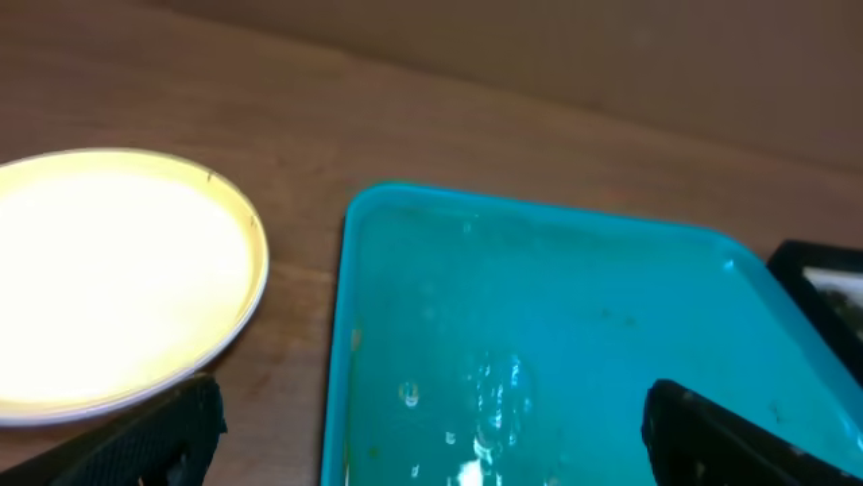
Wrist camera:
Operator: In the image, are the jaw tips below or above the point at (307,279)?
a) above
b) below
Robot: b
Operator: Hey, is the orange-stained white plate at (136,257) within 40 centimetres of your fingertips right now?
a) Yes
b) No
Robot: a
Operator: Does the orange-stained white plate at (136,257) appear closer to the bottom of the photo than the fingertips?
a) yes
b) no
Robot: b
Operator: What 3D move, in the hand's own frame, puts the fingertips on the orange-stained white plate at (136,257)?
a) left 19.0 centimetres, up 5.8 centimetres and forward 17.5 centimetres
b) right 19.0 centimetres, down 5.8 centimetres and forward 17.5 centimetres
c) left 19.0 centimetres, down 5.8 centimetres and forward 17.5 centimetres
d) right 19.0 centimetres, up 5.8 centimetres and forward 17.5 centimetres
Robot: c
